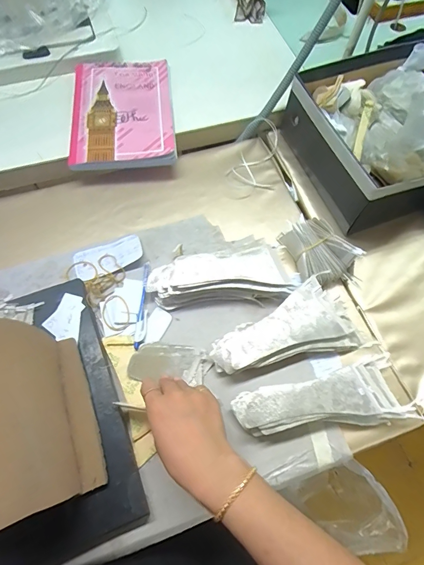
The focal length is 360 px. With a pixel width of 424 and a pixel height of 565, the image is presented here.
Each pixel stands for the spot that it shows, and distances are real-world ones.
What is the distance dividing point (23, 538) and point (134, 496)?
114mm

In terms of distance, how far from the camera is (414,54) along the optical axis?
60.6 cm

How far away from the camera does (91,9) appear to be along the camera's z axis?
744 mm

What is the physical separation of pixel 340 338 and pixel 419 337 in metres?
0.131

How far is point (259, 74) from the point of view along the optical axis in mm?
700

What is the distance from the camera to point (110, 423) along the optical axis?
1.360ft

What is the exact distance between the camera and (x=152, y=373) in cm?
44.8

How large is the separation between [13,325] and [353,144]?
535mm

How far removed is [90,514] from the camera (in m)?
0.376

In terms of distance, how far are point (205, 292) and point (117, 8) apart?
660mm

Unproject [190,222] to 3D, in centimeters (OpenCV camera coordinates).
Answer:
(-3.4, -9.5, 56.6)

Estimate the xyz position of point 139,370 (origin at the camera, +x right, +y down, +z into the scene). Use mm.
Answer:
(-92, 111, 450)

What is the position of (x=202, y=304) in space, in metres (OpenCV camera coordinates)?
(-0.014, 0.031, 0.506)

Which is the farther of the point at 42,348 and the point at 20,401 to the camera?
the point at 42,348

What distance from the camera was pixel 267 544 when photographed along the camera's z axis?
28.4cm

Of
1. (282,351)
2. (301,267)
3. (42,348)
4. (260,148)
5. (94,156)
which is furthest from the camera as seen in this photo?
(260,148)

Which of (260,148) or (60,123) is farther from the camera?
(60,123)

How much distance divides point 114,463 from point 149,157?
0.442 m

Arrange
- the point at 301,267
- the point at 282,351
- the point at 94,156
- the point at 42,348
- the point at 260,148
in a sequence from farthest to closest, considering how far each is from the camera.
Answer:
1. the point at 260,148
2. the point at 94,156
3. the point at 301,267
4. the point at 282,351
5. the point at 42,348

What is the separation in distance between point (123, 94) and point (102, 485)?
0.613m

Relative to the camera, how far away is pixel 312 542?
283 mm

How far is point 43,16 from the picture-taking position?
676 millimetres

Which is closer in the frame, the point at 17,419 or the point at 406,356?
the point at 17,419
